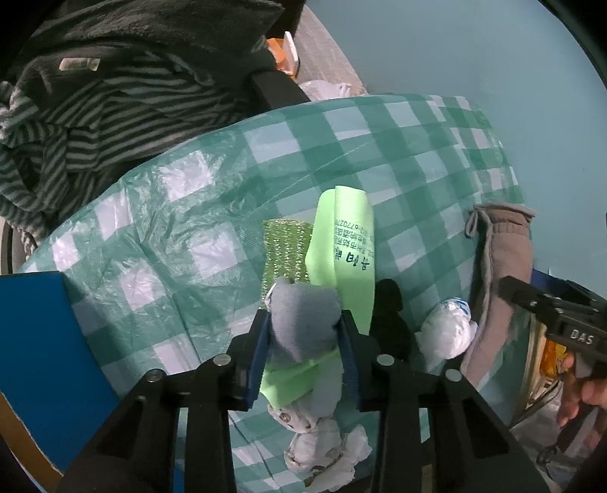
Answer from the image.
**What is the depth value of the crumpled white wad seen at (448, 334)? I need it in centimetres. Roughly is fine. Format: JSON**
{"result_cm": 14}

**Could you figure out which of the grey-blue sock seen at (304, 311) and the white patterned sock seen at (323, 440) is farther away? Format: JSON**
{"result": "white patterned sock"}

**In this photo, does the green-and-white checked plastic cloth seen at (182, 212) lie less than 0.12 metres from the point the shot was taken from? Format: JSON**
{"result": false}

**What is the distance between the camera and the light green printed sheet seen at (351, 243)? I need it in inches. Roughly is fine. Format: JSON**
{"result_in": 5}

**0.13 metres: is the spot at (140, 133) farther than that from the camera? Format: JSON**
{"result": true}

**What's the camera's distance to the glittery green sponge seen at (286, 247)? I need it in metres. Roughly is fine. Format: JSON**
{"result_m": 0.15}

